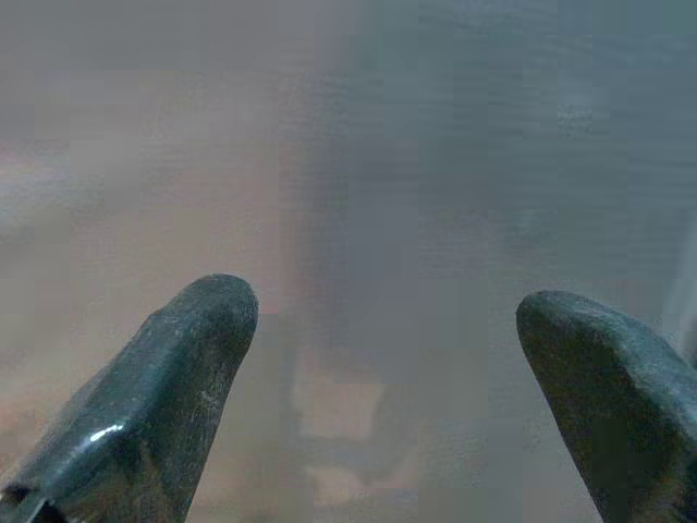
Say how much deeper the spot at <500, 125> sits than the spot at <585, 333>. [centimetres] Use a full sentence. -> Along the viewing axis, the spot at <500, 125> lies beyond the spot at <585, 333> by 4.3 cm.
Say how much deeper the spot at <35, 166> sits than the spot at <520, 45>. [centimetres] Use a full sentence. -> Along the viewing axis, the spot at <35, 166> lies beyond the spot at <520, 45> by 5.2 cm.
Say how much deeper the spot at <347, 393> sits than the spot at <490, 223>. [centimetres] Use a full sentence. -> Along the viewing axis, the spot at <347, 393> lies beyond the spot at <490, 223> by 4.6 cm.
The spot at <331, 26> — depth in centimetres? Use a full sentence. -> The spot at <331, 26> appears at a camera distance of 11.6 cm.
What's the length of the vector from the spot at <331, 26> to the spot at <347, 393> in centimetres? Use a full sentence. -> Between the spot at <331, 26> and the spot at <347, 393>, the distance is 13.0 cm.
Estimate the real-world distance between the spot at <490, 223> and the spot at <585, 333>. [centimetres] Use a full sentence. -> The segment joining the spot at <490, 223> and the spot at <585, 333> has a length of 6.0 cm.
